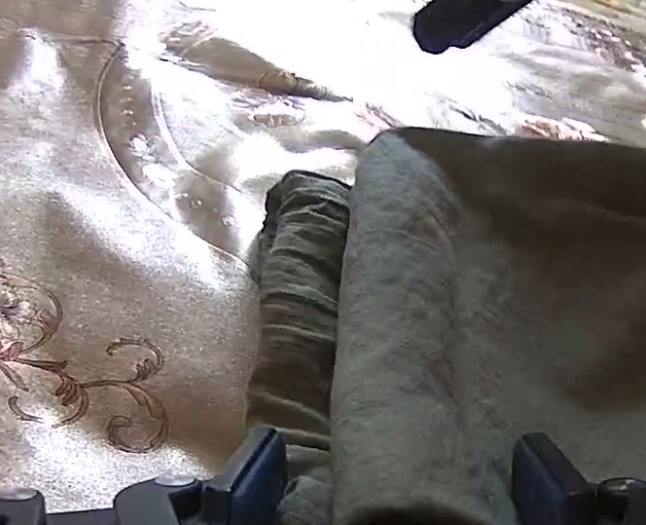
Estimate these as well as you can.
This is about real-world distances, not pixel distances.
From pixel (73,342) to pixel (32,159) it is 4.5 in.
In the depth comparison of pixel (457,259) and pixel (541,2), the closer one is pixel (457,259).
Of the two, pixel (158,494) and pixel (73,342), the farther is pixel (73,342).
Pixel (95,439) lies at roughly 7.6 in from the camera.
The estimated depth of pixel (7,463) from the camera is 7.0 in.
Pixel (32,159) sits 11.6 in from the camera.
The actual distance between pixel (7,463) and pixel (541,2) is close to 31.6 in.
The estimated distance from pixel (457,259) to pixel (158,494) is 5.2 in.
